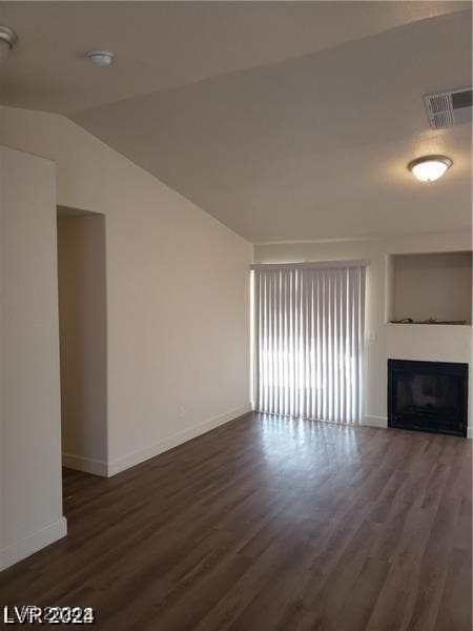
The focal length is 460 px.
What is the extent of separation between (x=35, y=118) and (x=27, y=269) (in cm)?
135

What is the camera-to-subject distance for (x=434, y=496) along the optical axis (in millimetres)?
3625

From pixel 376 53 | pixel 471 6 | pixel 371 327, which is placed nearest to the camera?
pixel 471 6

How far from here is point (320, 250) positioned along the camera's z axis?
5902mm

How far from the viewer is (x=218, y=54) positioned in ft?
7.95

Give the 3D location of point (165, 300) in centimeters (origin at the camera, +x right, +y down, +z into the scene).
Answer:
(-72, -15, 470)

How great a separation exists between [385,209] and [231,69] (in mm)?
2684

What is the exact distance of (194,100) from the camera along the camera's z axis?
3203mm

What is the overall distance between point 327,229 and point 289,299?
1072 millimetres

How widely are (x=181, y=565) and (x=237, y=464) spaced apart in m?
1.68

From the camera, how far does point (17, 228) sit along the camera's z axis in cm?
271

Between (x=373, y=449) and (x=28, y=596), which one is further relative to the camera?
(x=373, y=449)

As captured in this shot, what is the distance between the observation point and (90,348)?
4137mm

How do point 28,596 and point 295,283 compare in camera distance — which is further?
point 295,283

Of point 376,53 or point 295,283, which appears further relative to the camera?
point 295,283

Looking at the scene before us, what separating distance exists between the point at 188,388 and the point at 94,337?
54.1 inches

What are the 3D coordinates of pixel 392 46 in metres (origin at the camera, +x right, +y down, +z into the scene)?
(0.85, -1.46, 2.53)

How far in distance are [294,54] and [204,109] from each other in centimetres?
103

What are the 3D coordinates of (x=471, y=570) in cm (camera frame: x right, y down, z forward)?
(133, 144, 263)

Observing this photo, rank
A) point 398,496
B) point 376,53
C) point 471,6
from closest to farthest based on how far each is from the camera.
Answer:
point 471,6 < point 376,53 < point 398,496

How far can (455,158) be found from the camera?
3697 millimetres

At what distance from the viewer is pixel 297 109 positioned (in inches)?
127

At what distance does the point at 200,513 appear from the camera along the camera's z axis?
3350mm
